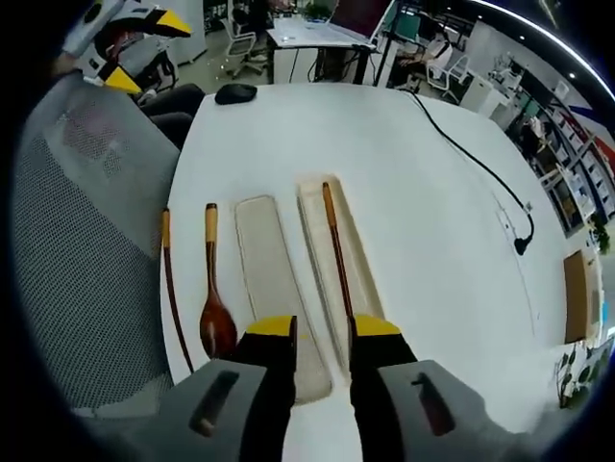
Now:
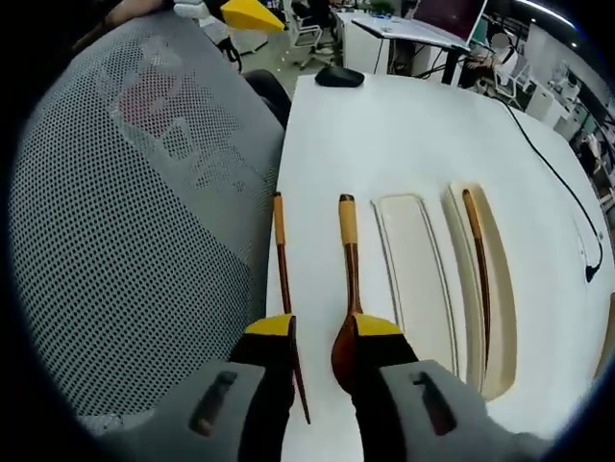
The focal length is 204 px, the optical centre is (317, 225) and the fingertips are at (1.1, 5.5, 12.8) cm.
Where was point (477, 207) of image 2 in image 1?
[334, 197]
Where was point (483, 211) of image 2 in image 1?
[340, 200]
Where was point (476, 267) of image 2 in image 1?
[329, 251]
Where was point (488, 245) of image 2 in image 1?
[346, 231]
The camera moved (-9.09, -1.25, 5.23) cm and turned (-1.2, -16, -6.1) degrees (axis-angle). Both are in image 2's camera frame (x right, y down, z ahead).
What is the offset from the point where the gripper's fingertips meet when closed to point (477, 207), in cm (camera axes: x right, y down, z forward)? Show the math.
Same point in image 1: (334, 197)
Lens distortion: too large to triangulate
Estimated depth ≈ 18.2 cm
Right of the camera ≈ 18.5 cm
Down from the camera ≈ -2.1 cm
Offset = (right, down, depth) - fingertips = (18.5, -2.1, 18.2) - (1.1, 5.5, 12.8) = (17.4, -7.6, 5.4) cm
Between the fingers? no
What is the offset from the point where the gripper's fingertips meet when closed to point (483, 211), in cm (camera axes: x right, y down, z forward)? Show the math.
Same point in image 1: (340, 200)
Lens distortion: too large to triangulate
Estimated depth ≈ 17.4 cm
Right of the camera ≈ 18.9 cm
Down from the camera ≈ -1.6 cm
Offset = (right, down, depth) - fingertips = (18.9, -1.6, 17.4) - (1.1, 5.5, 12.8) = (17.8, -7.1, 4.6) cm
Between the fingers? no
